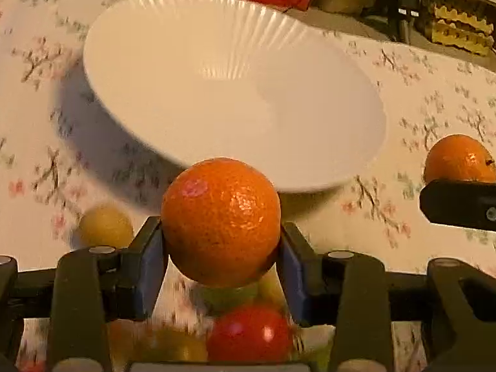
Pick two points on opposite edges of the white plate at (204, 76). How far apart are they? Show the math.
True size: about 20.5 cm
Opposite edges: (84, 50), (385, 127)
Apparent size = sqrt((385 - 84)^2 + (127 - 50)^2) = 311 px
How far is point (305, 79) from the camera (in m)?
0.372
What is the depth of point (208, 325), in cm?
22.0
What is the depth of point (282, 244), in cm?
13.6
